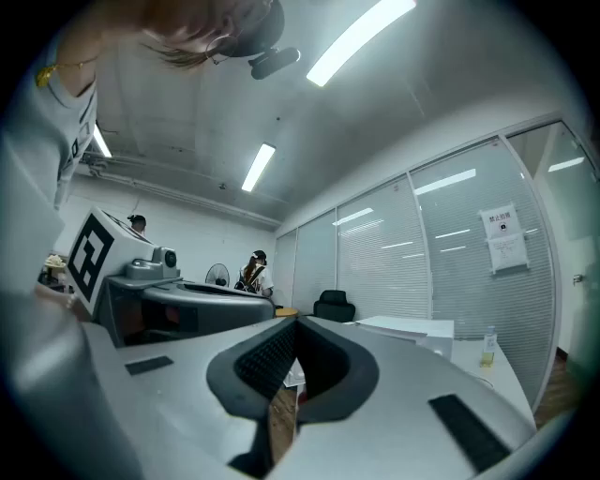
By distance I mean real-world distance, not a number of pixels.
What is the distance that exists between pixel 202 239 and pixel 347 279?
3.165m

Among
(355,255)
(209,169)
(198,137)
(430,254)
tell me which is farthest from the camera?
(209,169)

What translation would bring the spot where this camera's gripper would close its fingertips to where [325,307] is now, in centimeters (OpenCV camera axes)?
(30.1, 66.1, 146.1)

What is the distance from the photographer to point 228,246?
125.88 inches

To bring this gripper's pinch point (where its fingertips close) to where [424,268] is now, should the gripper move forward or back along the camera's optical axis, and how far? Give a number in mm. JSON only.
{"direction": "forward", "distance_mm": 856}

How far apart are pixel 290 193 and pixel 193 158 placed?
2514mm

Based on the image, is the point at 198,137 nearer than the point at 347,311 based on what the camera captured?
No

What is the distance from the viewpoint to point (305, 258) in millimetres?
2463

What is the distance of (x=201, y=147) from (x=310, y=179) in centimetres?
246.7

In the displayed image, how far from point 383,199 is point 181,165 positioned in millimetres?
4355

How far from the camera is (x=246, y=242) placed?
135.49 inches

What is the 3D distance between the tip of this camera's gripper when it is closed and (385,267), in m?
1.448

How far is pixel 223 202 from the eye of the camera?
322.6cm

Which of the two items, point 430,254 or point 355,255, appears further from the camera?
point 355,255

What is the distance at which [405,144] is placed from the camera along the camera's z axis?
120.6cm

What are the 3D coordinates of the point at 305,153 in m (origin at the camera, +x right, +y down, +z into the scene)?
(0.087, -1.785, 2.439)

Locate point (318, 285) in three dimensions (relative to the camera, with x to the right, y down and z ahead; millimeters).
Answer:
(259, 580, 2028)

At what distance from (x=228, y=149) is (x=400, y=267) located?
136.19 inches

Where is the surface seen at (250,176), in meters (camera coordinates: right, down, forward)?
(-0.821, -1.143, 2.128)

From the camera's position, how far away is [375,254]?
1.394 meters

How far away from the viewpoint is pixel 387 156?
1406mm

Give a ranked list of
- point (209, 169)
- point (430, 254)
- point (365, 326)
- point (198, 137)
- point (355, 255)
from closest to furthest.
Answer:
point (365, 326) → point (430, 254) → point (355, 255) → point (198, 137) → point (209, 169)

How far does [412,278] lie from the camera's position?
102.6 centimetres

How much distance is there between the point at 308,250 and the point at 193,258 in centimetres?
257.2

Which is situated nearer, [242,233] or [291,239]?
[291,239]

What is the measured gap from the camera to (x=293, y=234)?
2.988 m

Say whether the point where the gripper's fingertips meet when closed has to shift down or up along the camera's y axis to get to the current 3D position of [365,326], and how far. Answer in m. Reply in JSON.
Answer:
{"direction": "down", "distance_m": 0.322}
